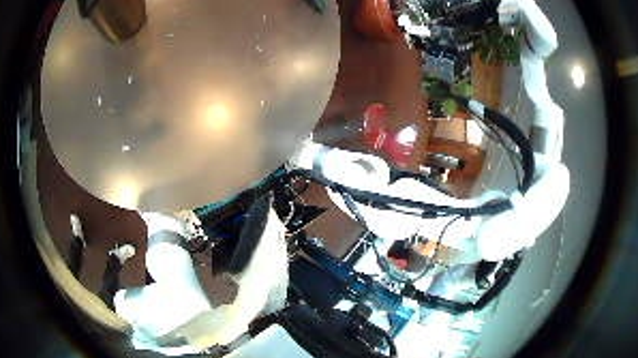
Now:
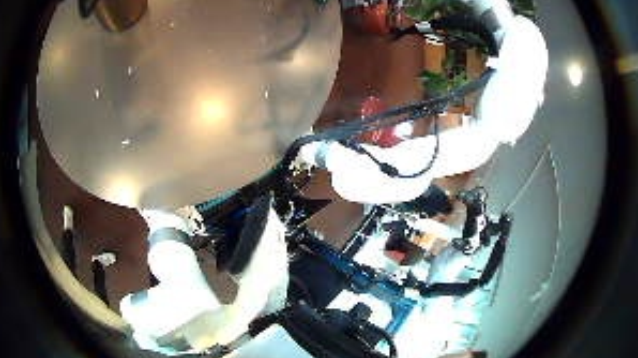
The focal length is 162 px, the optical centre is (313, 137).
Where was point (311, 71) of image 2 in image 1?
[310, 77]
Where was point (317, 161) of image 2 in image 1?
[316, 168]
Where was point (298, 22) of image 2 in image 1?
[296, 31]
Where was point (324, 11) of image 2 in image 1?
[322, 19]
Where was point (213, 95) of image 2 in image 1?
[212, 102]
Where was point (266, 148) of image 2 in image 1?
[266, 153]
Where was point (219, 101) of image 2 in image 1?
[219, 108]
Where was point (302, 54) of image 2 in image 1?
[301, 61]
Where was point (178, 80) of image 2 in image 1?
[180, 87]
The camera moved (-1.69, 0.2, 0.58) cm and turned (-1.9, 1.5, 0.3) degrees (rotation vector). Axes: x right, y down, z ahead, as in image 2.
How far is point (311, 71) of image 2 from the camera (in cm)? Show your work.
Match in image 1: (310, 77)
Lens distortion: small
With the camera's turn undone = (310, 77) rotated by (1.9, -1.5, -0.3) degrees = (305, 71)
Parallax in x = 305 - 311 = -6 px, too small to triangulate
Depth ~ 45.6 cm
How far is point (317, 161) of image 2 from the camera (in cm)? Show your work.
Match in image 1: (316, 168)
Lens distortion: small
With the camera's turn undone = (316, 168) rotated by (1.9, -1.5, -0.3) degrees = (312, 162)
Parallax in x = 312 - 317 = -5 px, too small to triangulate
Depth ~ 45.8 cm
